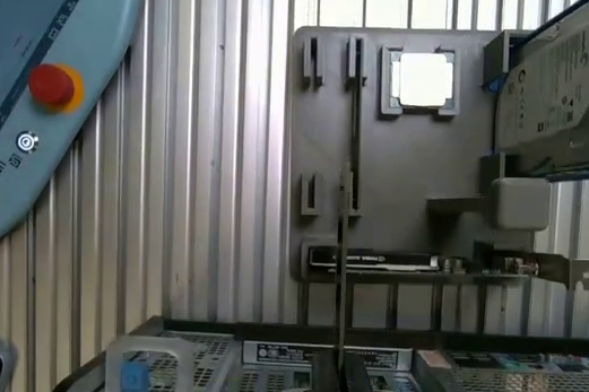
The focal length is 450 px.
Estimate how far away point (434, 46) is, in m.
0.37
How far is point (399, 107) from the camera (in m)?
0.36
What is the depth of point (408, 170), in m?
0.38
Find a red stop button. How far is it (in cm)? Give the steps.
Location: (50, 85)
Edges: (50, 64), (50, 104)
Apparent span = 104 - 64 = 40 px
Actual span: about 2.9 cm
Depth = focal length * actual span / apparent span = 450 * 2.9 / 40 = 32.6 cm
